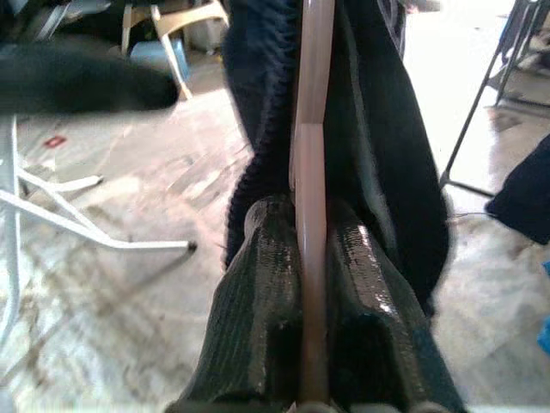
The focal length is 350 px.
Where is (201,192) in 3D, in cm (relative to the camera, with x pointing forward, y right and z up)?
(123.4, -26.0, 3.4)

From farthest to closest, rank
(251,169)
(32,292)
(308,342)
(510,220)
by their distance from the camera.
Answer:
1. (32,292)
2. (510,220)
3. (251,169)
4. (308,342)

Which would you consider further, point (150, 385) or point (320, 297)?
point (150, 385)

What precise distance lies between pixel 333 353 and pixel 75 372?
947 mm

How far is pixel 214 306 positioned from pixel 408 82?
0.076 metres

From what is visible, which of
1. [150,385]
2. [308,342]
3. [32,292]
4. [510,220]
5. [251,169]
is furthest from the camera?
[32,292]

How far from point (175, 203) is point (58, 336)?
1.676ft

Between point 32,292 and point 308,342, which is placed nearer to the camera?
point 308,342

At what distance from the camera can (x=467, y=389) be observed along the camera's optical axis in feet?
2.429

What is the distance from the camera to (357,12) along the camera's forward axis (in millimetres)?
86

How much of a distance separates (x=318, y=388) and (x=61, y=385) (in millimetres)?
947

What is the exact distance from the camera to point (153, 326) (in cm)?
86.7

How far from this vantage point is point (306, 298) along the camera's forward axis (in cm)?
6.6

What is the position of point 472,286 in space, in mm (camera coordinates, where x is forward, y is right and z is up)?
(900, 510, -220)

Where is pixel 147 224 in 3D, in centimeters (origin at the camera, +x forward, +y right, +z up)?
(113.0, -41.4, -7.4)

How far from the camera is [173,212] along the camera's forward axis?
1.167 meters

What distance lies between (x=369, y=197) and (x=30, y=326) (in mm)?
1077

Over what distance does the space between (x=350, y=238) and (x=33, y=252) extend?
4.192 ft

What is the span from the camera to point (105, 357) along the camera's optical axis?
2.686ft

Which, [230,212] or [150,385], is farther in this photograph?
[150,385]

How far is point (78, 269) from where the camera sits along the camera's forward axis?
1.013m

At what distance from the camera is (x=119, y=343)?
33.08 inches

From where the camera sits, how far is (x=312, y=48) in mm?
71
